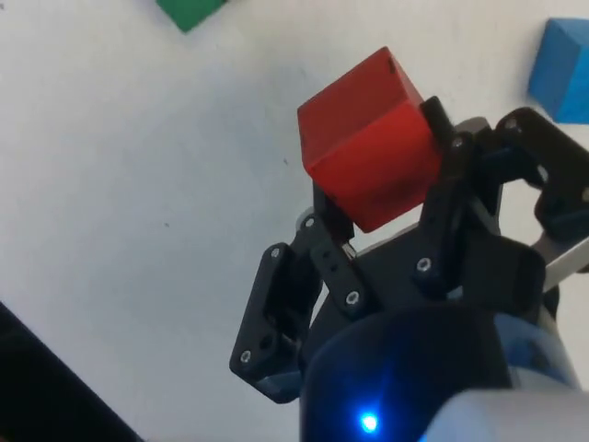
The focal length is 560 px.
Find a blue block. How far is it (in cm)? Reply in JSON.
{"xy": [559, 82], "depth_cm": 34.4}
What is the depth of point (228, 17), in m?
0.349
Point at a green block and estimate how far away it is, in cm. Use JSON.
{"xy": [187, 13], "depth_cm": 30.0}
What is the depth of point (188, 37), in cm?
35.7
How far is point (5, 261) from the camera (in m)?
0.471
